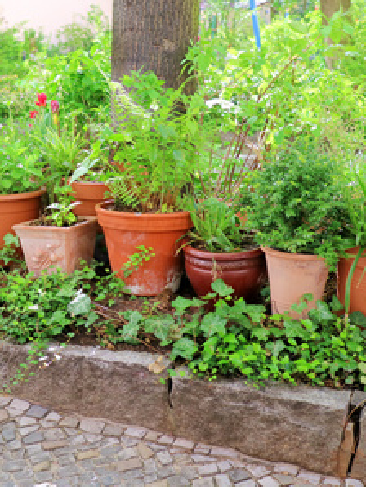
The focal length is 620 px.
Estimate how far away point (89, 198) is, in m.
3.791
